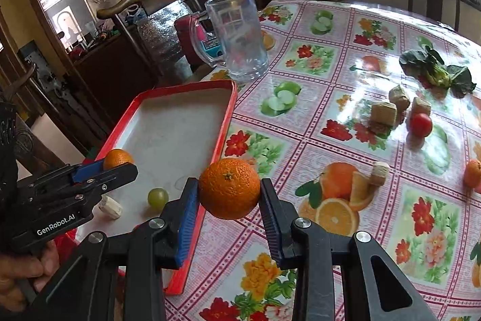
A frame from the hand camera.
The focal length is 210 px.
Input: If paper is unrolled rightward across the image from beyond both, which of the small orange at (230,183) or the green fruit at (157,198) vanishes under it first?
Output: The green fruit
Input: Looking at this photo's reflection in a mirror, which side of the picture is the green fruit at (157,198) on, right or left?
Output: Right
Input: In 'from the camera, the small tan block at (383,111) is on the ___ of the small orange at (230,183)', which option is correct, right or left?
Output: Right
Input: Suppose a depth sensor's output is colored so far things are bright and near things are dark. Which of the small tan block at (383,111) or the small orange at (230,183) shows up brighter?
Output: The small tan block
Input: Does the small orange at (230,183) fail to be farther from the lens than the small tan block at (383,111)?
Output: Yes
